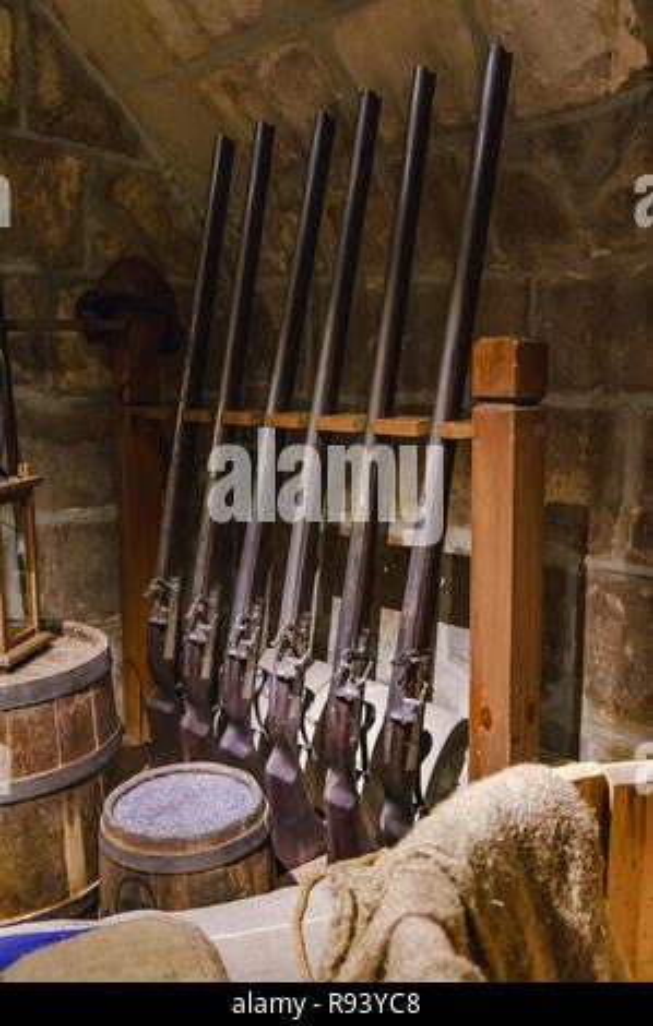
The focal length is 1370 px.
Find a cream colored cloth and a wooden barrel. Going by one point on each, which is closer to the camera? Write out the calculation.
Cream colored cloth: pixel (481, 893), depth ~ 160.3 cm
Wooden barrel: pixel (184, 839), depth ~ 216.9 cm
Comparison: 160.3 < 216.9
Answer: cream colored cloth
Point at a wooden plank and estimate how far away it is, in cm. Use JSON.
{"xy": [136, 503], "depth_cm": 320.7}
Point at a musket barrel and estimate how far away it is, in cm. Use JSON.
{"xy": [440, 483], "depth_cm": 235.9}
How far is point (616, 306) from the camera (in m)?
2.401
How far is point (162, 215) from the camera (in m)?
3.228
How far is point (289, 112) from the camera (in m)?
2.789
